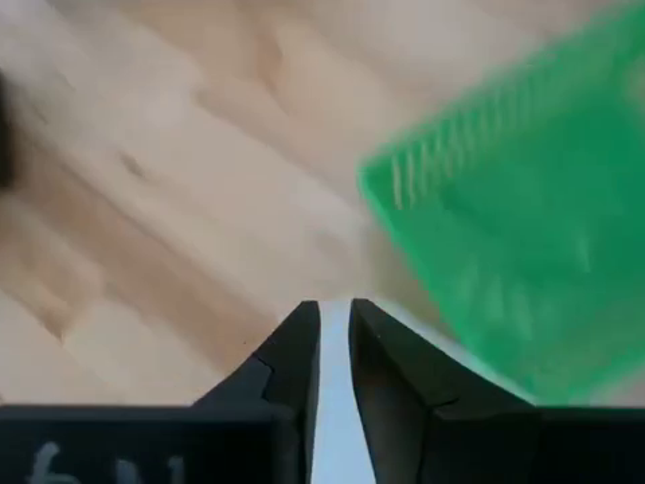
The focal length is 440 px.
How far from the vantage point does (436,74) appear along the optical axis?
233 mm

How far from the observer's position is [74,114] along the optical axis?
0.247 metres

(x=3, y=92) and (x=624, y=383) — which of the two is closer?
(x=624, y=383)

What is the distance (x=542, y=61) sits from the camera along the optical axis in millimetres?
236

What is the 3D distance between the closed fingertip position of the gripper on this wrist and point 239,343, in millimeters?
120

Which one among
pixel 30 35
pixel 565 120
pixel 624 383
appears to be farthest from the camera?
pixel 30 35

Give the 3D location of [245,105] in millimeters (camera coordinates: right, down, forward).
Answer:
(-43, -74, 238)

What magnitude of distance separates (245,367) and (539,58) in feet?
0.768

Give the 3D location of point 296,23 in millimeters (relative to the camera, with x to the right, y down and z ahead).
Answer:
(-15, -121, 244)

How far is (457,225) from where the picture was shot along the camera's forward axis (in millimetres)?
227

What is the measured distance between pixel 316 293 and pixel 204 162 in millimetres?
93

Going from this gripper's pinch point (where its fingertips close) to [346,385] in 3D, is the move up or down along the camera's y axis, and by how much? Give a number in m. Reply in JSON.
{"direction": "down", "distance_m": 0.048}

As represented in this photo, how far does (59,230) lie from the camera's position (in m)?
0.236

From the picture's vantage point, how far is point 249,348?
0.216 m

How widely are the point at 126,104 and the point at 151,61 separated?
1.14 inches

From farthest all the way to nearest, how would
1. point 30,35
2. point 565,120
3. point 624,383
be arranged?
point 30,35 → point 565,120 → point 624,383

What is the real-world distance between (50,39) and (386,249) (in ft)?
0.784

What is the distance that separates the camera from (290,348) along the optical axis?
7.8 cm

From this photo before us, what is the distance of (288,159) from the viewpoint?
0.231m

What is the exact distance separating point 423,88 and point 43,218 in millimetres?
221

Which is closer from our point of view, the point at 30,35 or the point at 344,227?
the point at 344,227

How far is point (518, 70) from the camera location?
0.233 metres

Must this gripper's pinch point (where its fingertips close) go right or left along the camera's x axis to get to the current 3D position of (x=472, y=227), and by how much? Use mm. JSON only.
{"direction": "right", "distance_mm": 72}

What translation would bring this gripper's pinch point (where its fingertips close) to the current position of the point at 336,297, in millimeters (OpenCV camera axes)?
(5, 8, 107)

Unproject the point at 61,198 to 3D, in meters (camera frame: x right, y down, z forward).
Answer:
(-0.149, -0.025, 0.239)

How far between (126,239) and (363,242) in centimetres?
12.7

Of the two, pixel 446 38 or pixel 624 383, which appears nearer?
pixel 624 383
